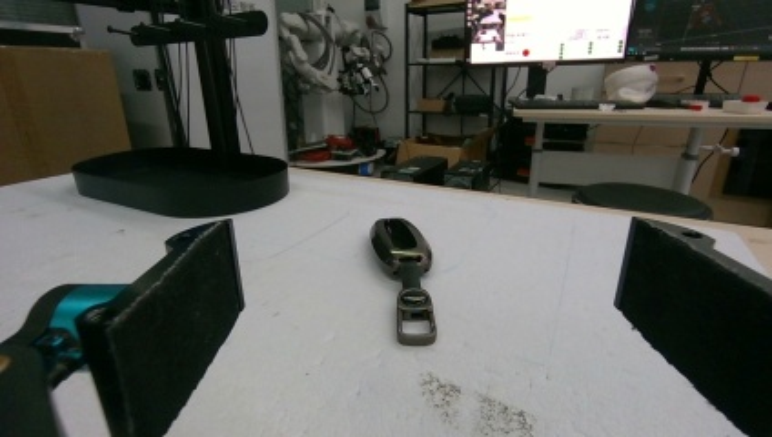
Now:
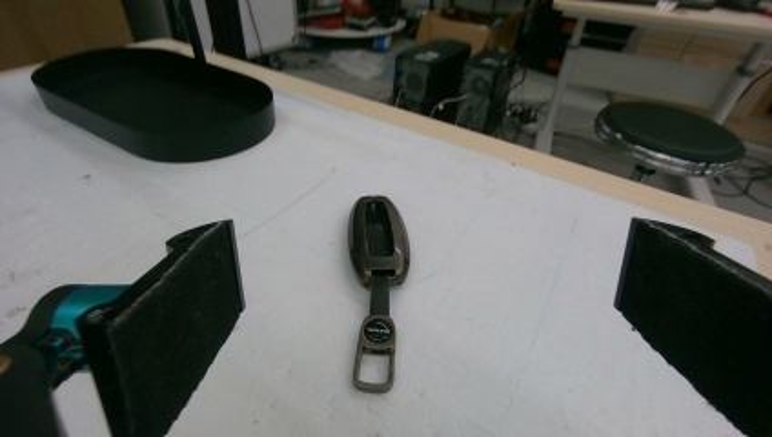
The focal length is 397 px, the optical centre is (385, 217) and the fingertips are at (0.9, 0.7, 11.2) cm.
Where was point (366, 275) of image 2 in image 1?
[395, 264]
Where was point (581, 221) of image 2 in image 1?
[580, 227]
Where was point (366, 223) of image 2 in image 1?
[387, 232]
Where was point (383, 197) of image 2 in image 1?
[398, 218]
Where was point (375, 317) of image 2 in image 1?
[409, 290]
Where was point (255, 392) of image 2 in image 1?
[303, 354]
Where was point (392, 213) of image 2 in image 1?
[409, 226]
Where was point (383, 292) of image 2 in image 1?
[413, 273]
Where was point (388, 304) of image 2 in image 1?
[419, 282]
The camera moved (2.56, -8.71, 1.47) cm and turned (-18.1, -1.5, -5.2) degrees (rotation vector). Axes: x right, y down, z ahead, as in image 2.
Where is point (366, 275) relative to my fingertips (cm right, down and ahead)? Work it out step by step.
Match in image 1: (395, 264)
Lens distortion: small
Without the rotation = (395, 264) rotated by (18.1, 1.5, 5.2) degrees = (407, 139)
Shift in y = 139 − 275 = -136 px
Pixels from centre = 139 − 217 = -78 px
Depth = (focal length × move down − pixels from centre × move ahead) / shift = (397 × (-8.71) − (-78) × 1.47) / (-136) = (-3457.87 − (-114.66)) / (-136) = -3343.21 / (-136) = 24.6 cm
Right of the camera = (x − centre x) × depth / focal length = (366 − 385) × 24.6 / 397 = -1.2 cm
Down from the camera = (y − centre y) × depth / focal length = (275 − 217) × 24.6 / 397 = 3.6 cm
From the fingertips = (right, down, depth) − fingertips = (-1.2, 3.6, 24.6) − (0.9, 0.7, 11.2) = (-2.1, 2.9, 13.4) cm
Would the fingertips close on that exact spot? no
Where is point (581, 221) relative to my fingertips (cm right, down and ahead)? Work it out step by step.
Match in image 1: (580, 227)
Lens distortion: small
Without the rotation = (580, 227) rotated by (18.1, 1.5, 5.2) degrees = (605, 117)
Shift in y = 117 − 221 = -104 px
Pixels from centre = 117 − 217 = -100 px
Depth = (focal length × move down − pixels from centre × move ahead) / shift = (397 × (-8.71) − (-100) × 1.47) / (-104) = (-3457.87 − (-147)) / (-104) = -3310.87 / (-104) = 31.8 cm
Right of the camera = (x − centre x) × depth / focal length = (581 − 385) × 31.8 / 397 = 15.7 cm
Down from the camera = (y − centre y) × depth / focal length = (221 − 217) × 31.8 / 397 = 0.3 cm
From the fingertips = (right, down, depth) − fingertips = (15.7, 0.3, 31.8) − (0.9, 0.7, 11.2) = (14.8, -0.4, 20.6) cm
Would the fingertips close on that exact spot? no
